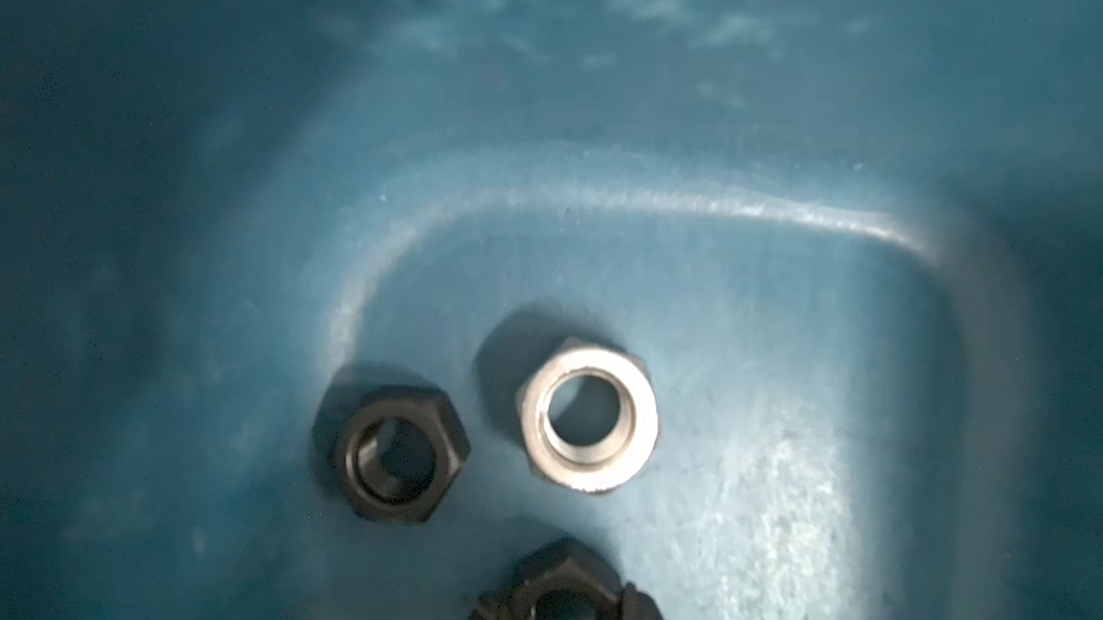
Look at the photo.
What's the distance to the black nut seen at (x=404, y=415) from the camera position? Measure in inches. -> around 3.3 inches
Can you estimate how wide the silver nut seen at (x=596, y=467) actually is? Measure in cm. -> around 2.5 centimeters
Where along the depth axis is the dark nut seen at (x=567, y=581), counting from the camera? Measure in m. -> around 0.088 meters
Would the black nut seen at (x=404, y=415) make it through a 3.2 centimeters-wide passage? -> yep
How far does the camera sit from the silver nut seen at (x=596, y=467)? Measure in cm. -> around 8.7 centimeters
